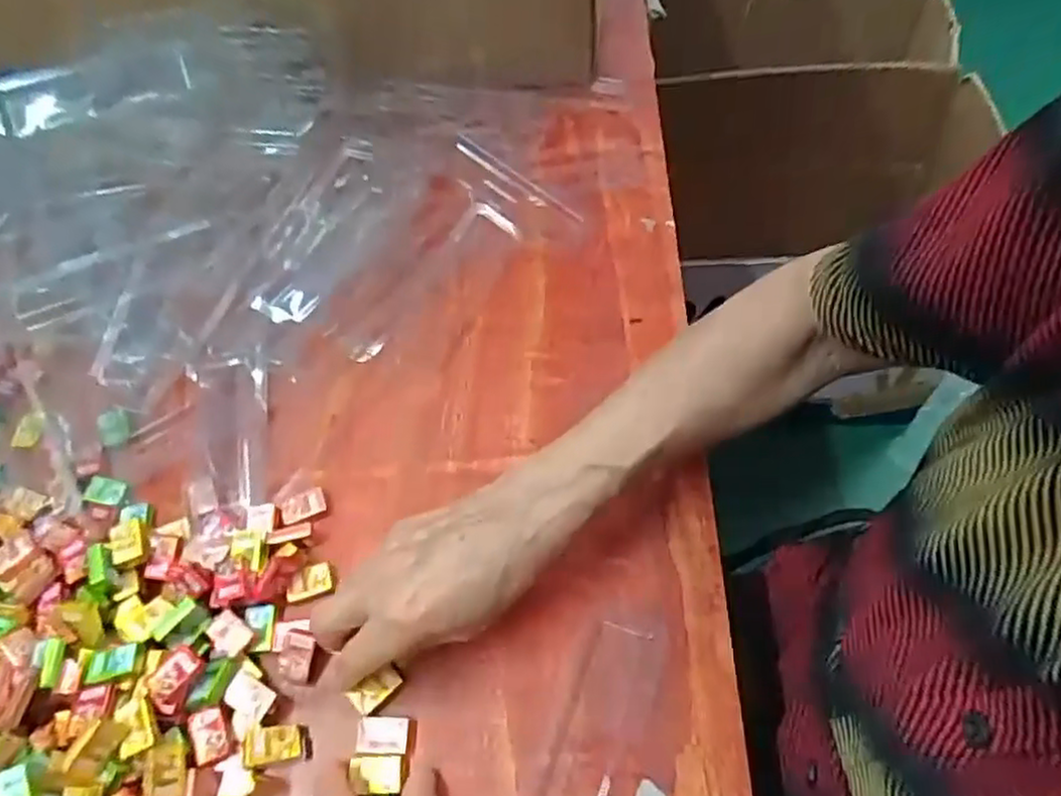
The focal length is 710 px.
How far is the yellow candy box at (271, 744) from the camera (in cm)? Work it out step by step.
Edge pixels: (242, 752), (308, 740)
Actual size ~ 3.3 cm
Size in pixels = sqrt((308 - 242)**2 + (752 - 740)**2) = 67 px
Distance from the camera = focal length * actual size / size in pixels = 710 * 3.3 / 67 = 35.0 cm
